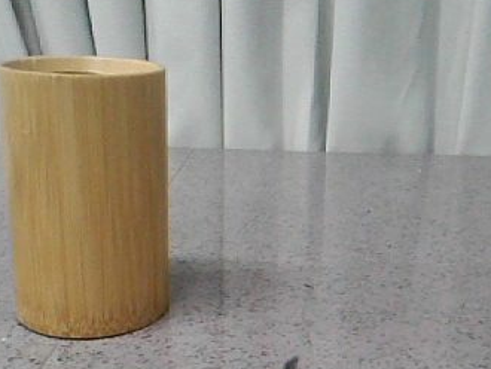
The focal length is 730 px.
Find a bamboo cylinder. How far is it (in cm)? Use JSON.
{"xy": [82, 118], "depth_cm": 33.1}
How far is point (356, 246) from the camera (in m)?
0.504
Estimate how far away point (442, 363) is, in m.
0.350
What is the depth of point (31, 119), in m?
0.332
